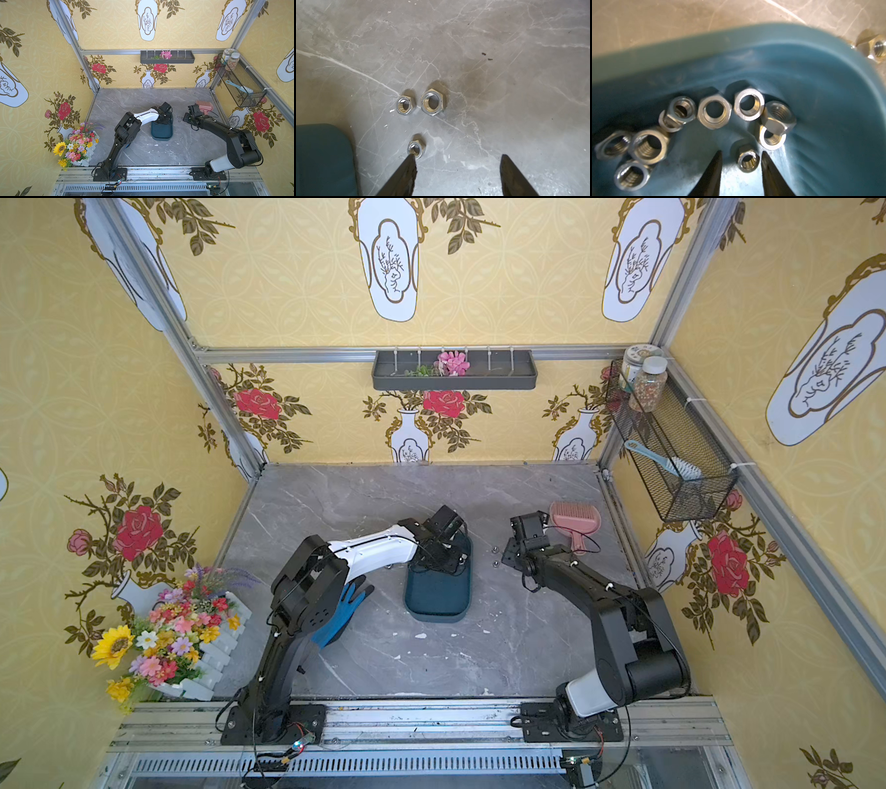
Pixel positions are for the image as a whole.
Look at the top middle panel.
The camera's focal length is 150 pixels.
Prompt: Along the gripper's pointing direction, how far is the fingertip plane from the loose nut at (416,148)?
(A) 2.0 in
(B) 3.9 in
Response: A

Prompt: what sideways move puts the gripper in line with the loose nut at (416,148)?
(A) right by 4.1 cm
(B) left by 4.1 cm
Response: B

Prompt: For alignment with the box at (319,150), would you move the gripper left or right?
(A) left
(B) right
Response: A

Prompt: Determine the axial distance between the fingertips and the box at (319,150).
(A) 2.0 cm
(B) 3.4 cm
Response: B

